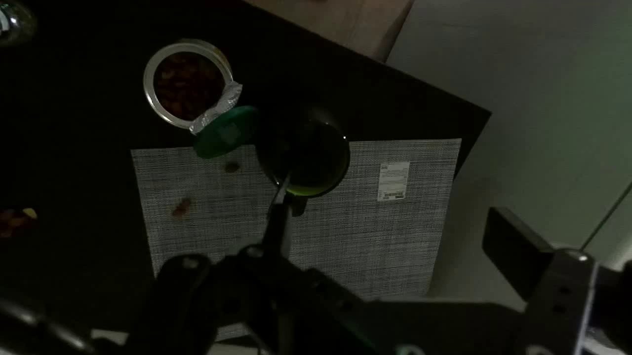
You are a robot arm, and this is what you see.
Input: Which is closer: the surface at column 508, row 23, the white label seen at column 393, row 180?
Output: the white label seen at column 393, row 180
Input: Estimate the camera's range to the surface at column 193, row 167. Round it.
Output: 0.46 metres
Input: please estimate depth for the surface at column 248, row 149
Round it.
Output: 0.47 metres
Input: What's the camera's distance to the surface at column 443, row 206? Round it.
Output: 0.58 metres
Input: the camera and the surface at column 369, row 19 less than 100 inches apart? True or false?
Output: true
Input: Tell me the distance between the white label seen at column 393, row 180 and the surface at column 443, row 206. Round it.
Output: 0.11 metres
